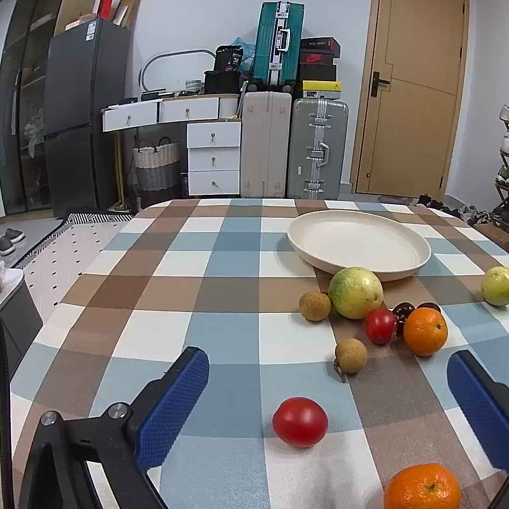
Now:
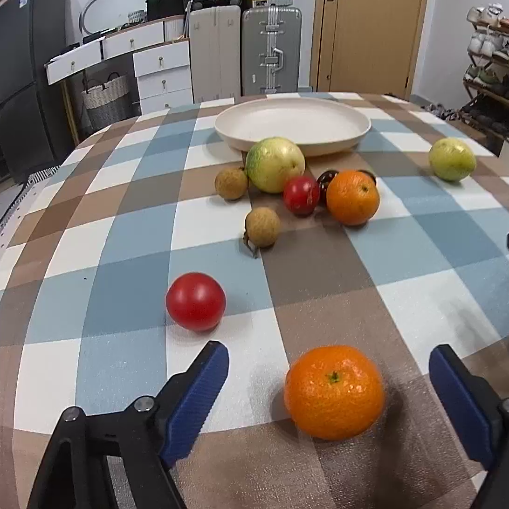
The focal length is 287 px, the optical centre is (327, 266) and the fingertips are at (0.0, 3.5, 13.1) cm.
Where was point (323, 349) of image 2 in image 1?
[421, 467]
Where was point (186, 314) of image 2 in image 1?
[293, 433]
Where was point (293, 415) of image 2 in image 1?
out of view
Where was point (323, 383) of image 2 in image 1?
[424, 492]
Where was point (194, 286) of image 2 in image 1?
[301, 410]
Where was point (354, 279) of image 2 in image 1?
[427, 405]
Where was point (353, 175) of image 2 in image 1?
[428, 313]
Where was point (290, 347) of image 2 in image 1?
[379, 463]
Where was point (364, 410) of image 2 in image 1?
out of view
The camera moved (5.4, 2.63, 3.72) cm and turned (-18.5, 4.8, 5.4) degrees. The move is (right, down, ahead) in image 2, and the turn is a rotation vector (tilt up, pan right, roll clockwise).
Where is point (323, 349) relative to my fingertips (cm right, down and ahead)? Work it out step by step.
Match in image 1: (421, 467)
Lens distortion: too large to triangulate
Depth by eye ≈ 13.3 cm
Right of the camera ≈ -0.2 cm
Down from the camera ≈ 4.0 cm
From the fingertips = (right, down, depth) - fingertips = (-0.2, 4.0, 13.3) - (0.0, 3.5, 13.1) = (-0.2, 0.5, 0.2) cm
Is that point where the fingertips would close? yes
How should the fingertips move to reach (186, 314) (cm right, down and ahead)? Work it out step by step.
Match in image 1: (293, 433)
Lens distortion: too large to triangulate
Depth by eye ≈ 14.7 cm
Right of the camera ≈ -8.0 cm
Down from the camera ≈ 2.7 cm
From the fingertips = (right, down, depth) - fingertips = (-8.0, 2.7, 14.7) - (0.0, 3.5, 13.1) = (-8.0, -0.8, 1.6) cm
Is that point where the fingertips would close? no
